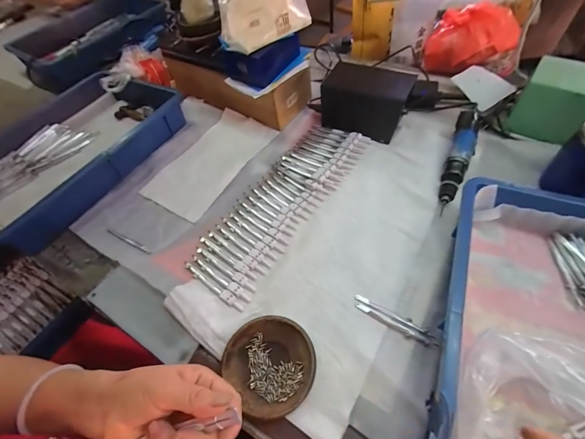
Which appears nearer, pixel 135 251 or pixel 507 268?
pixel 507 268

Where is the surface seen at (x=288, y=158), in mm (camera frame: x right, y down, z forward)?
(-8, -122, 570)

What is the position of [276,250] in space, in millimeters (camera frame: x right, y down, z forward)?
(-25, 50, 460)

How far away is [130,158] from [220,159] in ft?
0.577

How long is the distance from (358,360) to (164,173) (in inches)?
19.15

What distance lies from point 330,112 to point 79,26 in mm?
1191

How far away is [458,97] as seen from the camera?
62.5 centimetres

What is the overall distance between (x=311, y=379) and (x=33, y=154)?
74.6cm

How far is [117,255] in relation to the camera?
0.476 m

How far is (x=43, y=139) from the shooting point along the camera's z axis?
0.669 m

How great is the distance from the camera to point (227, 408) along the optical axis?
0.232m

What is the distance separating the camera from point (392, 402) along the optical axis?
332 millimetres

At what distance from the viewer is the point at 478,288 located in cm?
39.8

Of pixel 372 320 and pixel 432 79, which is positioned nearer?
pixel 372 320

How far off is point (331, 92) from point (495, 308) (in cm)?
45.9

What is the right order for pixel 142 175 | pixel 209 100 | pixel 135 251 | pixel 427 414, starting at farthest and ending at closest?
1. pixel 209 100
2. pixel 142 175
3. pixel 135 251
4. pixel 427 414

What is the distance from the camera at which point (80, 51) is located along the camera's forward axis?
82.5cm

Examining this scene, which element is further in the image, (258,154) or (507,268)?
(258,154)

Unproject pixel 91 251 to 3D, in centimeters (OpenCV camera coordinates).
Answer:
(-35.1, 5.6, 50.1)

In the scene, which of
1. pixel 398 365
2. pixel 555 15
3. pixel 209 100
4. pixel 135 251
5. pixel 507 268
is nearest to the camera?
pixel 398 365

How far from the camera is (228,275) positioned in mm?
442

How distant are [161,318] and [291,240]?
223mm

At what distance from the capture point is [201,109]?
70.9 centimetres
